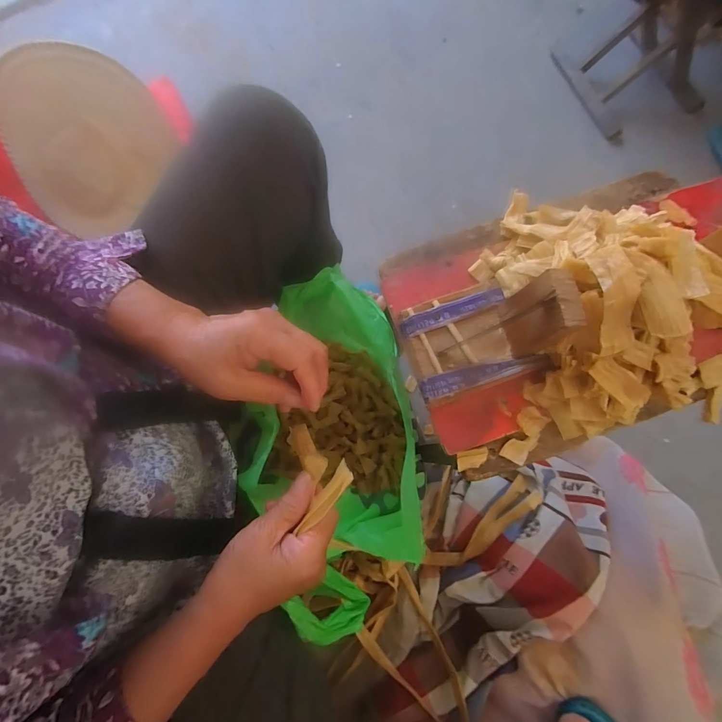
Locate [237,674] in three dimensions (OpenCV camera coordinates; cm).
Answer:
(-11.0, 27.8, 32.4)

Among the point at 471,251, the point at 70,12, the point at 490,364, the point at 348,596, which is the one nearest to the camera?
the point at 490,364

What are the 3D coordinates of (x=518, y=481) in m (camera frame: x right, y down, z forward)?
(0.266, 0.204, 0.616)

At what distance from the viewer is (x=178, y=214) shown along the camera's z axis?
0.363 meters

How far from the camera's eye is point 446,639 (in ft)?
1.992

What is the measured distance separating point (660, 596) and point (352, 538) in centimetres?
47.8

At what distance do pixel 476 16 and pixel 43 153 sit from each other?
1.134 metres

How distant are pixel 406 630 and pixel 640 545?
0.396 metres

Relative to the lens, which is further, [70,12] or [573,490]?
[70,12]

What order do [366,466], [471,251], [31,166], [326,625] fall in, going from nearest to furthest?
[471,251] → [326,625] → [366,466] → [31,166]

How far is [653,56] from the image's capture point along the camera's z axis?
2.840 feet

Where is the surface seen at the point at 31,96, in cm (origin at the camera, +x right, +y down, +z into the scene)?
(-56.3, -45.1, 62.3)

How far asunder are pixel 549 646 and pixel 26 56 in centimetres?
124.2

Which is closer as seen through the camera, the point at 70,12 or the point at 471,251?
the point at 471,251

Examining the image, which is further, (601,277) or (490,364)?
(490,364)

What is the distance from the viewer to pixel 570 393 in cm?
29.2

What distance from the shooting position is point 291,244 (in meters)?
0.424

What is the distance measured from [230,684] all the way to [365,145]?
1091mm

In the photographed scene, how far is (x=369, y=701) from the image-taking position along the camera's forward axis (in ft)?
1.868

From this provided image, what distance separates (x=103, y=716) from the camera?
0.241 m

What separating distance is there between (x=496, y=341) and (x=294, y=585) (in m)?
0.250

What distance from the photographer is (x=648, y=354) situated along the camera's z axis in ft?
0.910

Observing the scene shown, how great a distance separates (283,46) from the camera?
1.011 metres
